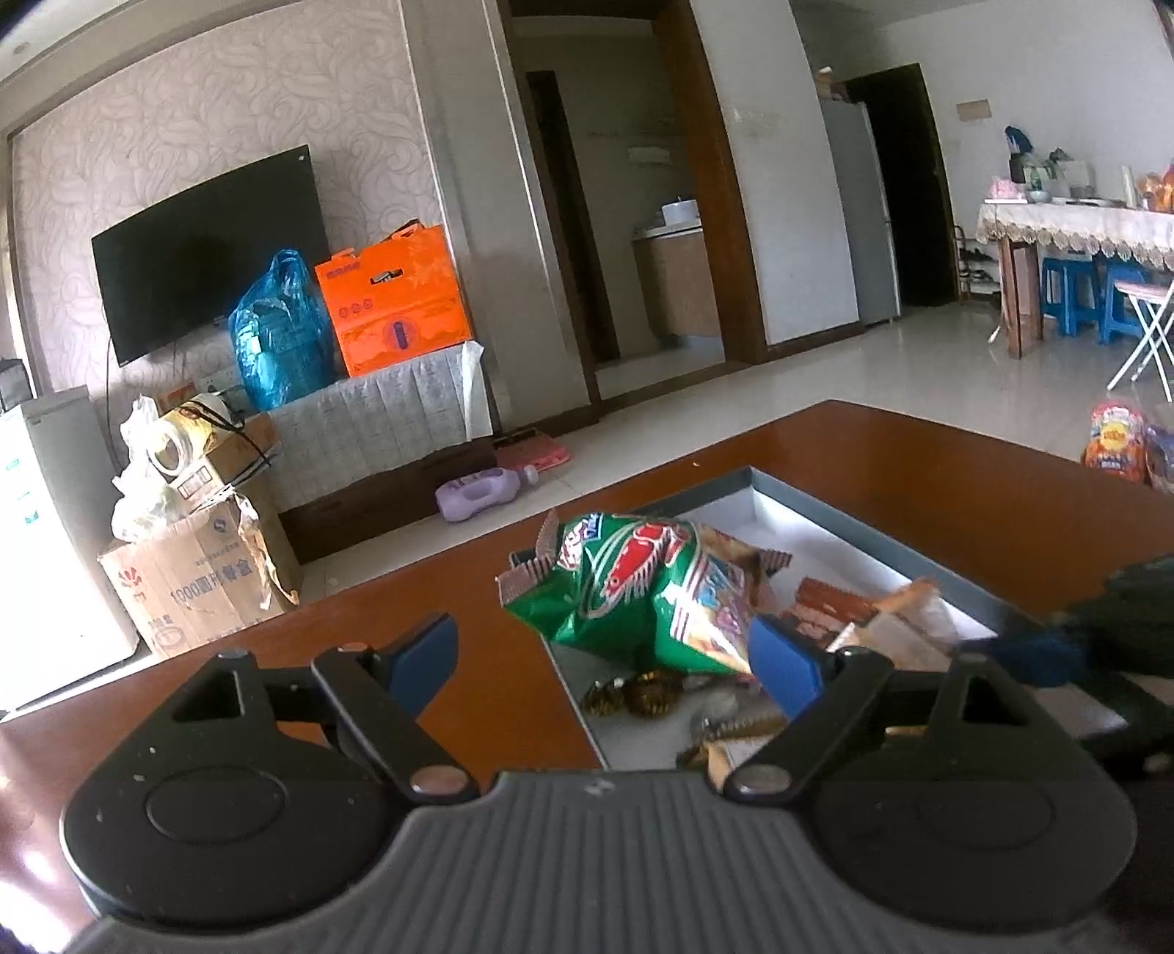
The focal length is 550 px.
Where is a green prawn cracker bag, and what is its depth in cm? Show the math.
Location: (646, 588)
Edge pixels: (613, 660), (659, 518)
Size in pixels = √((659 − 613)² + (660 − 518)²) = 149 px
True size ≈ 7.0 cm
Distance from the camera = focal length × true size ÷ size in pixels = 550 × 7.0 ÷ 149 = 25.8 cm
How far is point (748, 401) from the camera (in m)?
2.196
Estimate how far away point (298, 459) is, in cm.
148.3
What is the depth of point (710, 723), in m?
0.215
